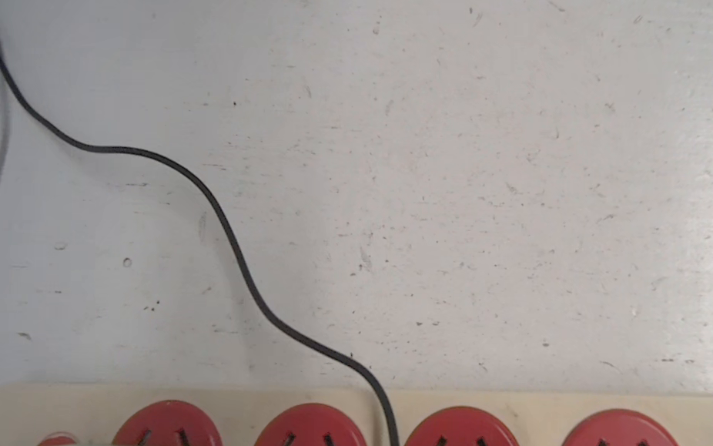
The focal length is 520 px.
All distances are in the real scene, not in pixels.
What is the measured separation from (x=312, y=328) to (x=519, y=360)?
2.90 inches

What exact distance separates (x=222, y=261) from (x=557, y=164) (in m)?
0.130

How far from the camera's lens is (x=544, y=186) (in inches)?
7.03

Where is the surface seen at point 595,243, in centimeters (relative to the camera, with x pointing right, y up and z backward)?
(8.4, -0.7, -16.9)

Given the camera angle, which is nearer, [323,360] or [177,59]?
[323,360]

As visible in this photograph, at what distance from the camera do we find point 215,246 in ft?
0.683

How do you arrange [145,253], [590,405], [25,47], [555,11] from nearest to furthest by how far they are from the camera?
[590,405] → [555,11] → [145,253] → [25,47]

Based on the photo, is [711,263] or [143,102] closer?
[711,263]

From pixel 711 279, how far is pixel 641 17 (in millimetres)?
94

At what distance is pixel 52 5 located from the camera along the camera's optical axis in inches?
10.10

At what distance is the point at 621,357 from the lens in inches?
6.22

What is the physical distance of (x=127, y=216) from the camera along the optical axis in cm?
22.1

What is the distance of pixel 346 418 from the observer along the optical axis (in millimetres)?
153

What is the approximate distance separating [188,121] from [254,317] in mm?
81

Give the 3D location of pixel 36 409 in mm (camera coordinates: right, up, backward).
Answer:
(-103, -58, -187)

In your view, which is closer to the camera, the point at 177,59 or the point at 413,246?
the point at 413,246

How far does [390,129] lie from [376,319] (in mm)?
68

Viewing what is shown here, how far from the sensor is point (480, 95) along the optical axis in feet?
0.634

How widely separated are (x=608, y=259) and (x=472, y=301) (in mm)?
49

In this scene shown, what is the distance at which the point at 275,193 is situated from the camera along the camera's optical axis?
0.678ft

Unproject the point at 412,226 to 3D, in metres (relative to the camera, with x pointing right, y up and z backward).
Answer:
(0.022, -0.002, -0.189)

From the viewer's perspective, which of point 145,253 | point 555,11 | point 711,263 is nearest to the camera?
point 711,263

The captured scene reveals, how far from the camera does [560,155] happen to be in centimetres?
17.9
